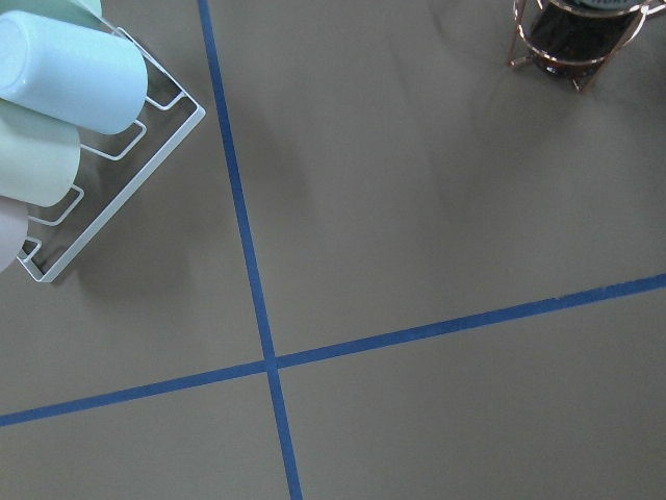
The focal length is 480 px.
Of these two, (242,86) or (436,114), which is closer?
(436,114)

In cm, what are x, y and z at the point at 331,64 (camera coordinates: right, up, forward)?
(-0.2, 16.8, 43.0)

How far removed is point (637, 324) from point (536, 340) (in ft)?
0.235

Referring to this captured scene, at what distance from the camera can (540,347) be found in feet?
1.206

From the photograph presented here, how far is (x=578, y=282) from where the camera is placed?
0.367m

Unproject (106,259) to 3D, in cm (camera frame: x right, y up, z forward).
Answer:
(-21.4, -0.7, 45.7)

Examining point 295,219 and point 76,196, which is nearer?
point 295,219

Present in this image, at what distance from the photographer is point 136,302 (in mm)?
445

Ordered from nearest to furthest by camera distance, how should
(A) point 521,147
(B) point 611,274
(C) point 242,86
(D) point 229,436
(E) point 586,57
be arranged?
(E) point 586,57, (B) point 611,274, (A) point 521,147, (D) point 229,436, (C) point 242,86

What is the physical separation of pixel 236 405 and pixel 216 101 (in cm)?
27.5

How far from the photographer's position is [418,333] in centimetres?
38.8

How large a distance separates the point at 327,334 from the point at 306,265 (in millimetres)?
62

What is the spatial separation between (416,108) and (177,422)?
1.117 feet

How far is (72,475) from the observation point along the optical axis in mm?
440

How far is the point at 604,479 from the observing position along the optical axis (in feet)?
1.145

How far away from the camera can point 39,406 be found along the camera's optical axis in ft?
1.494

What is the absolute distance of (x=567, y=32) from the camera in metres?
0.320

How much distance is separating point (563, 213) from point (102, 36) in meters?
0.369

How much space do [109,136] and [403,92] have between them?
28.1 cm

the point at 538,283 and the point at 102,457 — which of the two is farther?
the point at 102,457

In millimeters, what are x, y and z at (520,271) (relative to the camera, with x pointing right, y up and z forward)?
(146, -14, 377)

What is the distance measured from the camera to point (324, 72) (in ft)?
1.412

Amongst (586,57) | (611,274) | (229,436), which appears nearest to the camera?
(586,57)
